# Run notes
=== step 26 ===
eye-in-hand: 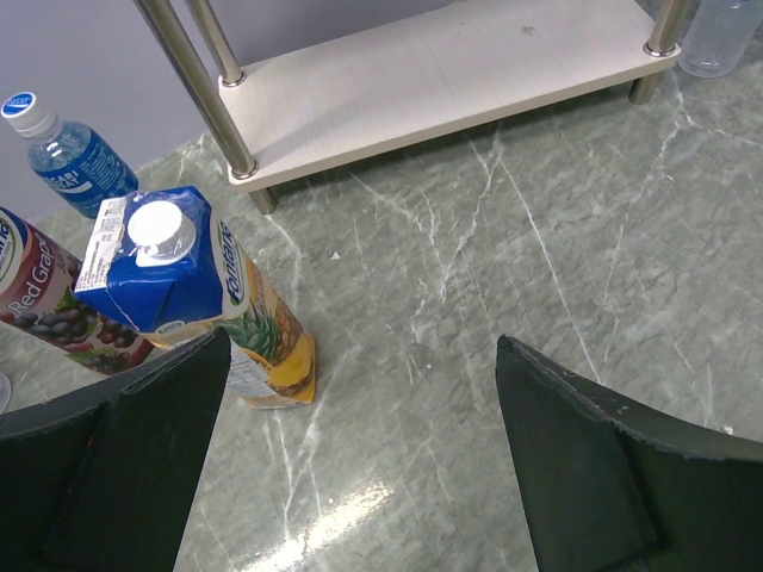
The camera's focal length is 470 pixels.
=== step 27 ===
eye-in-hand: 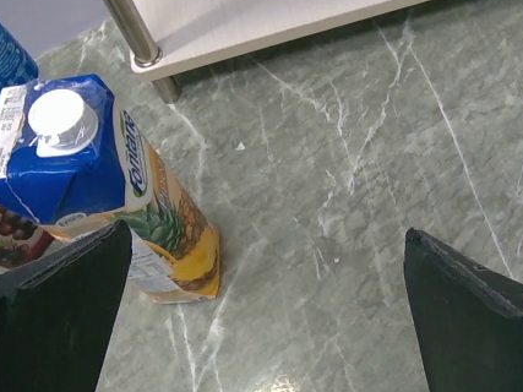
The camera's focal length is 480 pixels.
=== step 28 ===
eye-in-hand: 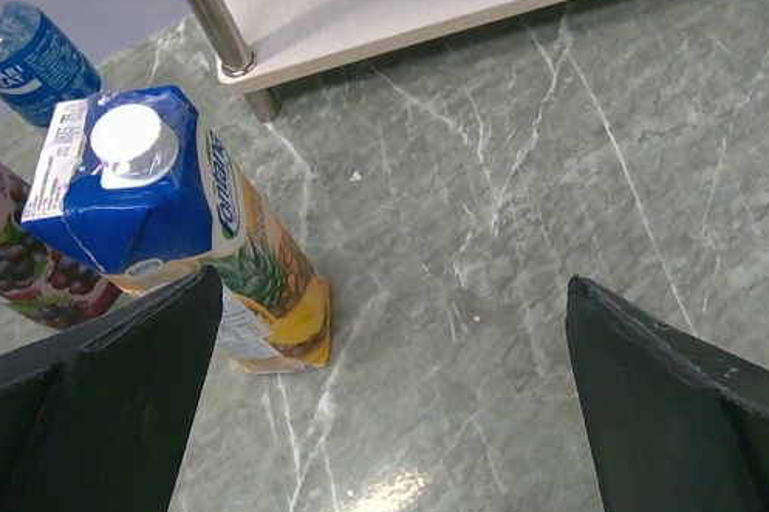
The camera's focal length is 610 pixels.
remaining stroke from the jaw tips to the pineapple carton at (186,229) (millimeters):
80
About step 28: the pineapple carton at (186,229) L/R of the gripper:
left
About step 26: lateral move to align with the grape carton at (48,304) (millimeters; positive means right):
-255
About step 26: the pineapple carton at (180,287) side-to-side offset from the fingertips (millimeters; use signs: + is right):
-101
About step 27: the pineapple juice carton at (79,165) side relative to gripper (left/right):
left
